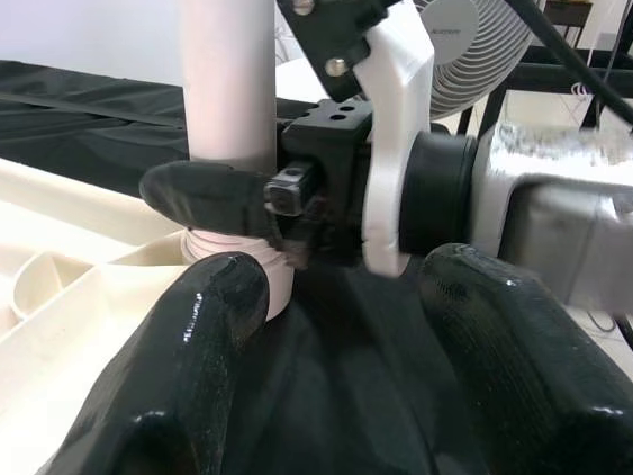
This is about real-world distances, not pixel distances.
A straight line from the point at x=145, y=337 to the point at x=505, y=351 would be 5.2 cm long.
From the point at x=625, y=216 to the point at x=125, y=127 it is 34.1 cm.
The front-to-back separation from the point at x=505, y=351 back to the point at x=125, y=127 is 29.0 cm.
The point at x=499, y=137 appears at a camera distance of 13.5 cm.
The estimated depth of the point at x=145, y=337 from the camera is 6.5 cm.
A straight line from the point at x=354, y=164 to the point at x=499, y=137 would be 4.3 cm long.
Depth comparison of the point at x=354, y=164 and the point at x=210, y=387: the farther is the point at x=354, y=164.
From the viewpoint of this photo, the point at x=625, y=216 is 11.8 cm away.
